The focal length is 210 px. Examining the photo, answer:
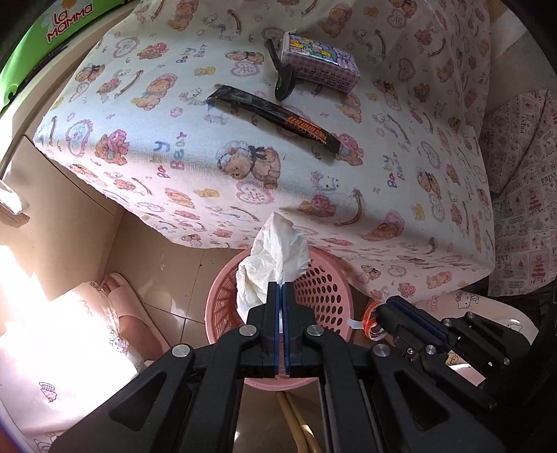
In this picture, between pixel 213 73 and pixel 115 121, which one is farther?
pixel 213 73

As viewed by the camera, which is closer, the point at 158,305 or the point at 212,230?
the point at 212,230

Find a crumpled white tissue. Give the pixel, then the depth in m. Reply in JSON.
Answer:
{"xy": [275, 258], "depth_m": 0.137}

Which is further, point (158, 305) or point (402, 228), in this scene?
point (158, 305)

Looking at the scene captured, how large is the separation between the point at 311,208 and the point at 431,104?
28.0 cm

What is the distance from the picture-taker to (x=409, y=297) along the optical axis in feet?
0.994

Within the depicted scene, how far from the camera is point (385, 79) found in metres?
0.191

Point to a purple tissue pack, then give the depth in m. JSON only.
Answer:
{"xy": [322, 64], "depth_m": 0.137}

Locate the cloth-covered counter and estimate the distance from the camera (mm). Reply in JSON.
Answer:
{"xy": [244, 181], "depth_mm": 123}

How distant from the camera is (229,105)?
0.431ft

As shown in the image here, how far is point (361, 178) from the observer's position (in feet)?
0.461

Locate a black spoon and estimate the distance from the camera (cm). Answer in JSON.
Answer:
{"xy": [284, 84], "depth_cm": 13.0}

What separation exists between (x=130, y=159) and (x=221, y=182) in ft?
0.218

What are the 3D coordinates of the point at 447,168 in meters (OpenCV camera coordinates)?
(0.204, -0.077, 0.187)

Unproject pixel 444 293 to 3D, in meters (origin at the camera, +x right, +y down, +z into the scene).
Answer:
(0.275, 0.100, 0.260)

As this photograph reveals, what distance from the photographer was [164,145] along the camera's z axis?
0.111m

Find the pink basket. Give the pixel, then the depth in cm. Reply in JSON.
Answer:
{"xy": [327, 289], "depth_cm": 38.8}

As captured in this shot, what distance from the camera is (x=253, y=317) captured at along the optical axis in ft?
0.307

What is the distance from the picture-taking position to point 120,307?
1.182 ft

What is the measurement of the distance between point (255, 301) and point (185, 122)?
130mm

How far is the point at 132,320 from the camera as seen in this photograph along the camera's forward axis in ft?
1.187

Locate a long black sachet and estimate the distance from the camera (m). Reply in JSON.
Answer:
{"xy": [275, 117], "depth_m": 0.128}

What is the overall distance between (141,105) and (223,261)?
43.6 cm
